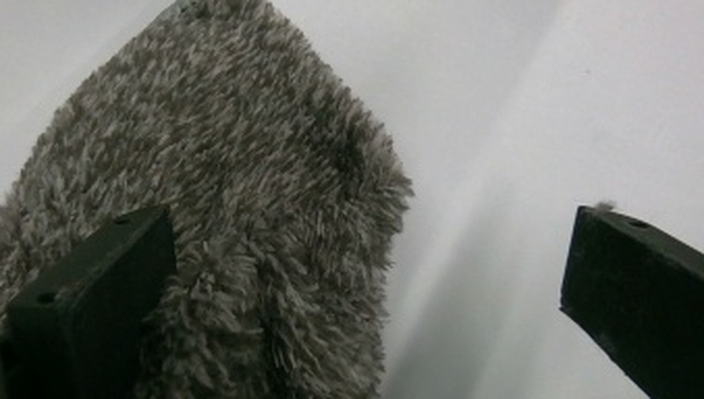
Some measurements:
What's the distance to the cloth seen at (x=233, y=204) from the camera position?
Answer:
About 12.1 centimeters from the camera.
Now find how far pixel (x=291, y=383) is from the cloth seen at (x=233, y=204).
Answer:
It comes to 5.3 centimeters.
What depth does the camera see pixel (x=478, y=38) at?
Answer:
Around 16.8 centimeters.
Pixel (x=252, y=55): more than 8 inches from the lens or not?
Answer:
no
